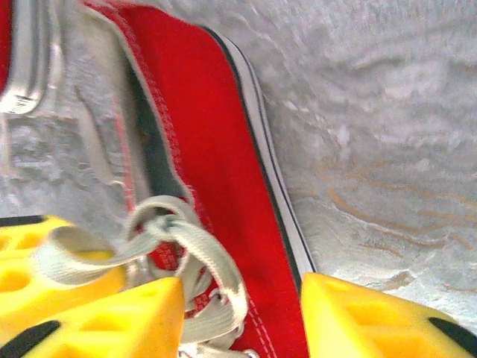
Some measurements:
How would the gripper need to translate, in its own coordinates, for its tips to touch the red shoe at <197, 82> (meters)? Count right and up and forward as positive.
-0.019, 0.056, 0.066

